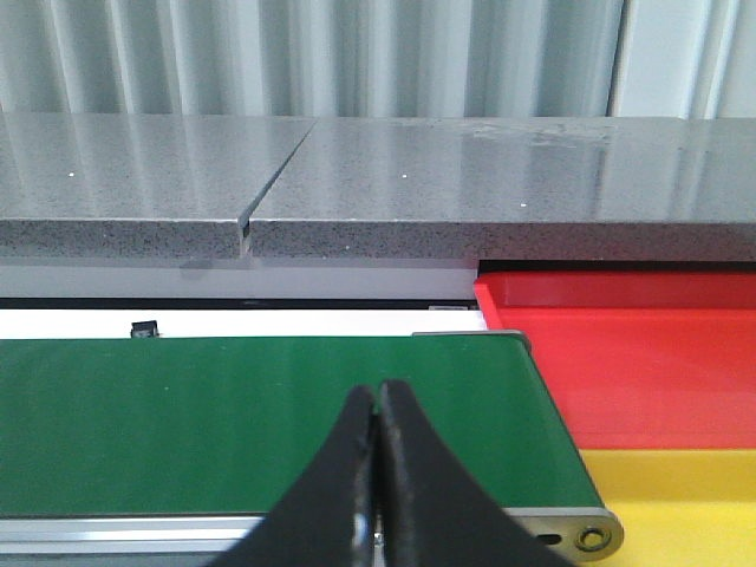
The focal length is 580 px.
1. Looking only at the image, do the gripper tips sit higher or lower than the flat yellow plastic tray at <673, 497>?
higher
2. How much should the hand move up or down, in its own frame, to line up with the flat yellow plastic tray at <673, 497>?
down 173 millimeters
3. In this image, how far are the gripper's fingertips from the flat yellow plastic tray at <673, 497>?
about 299 millimeters
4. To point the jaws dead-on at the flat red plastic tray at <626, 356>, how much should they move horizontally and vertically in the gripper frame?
right 205 millimeters and down 168 millimeters
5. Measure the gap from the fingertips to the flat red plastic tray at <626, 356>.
about 428 millimeters
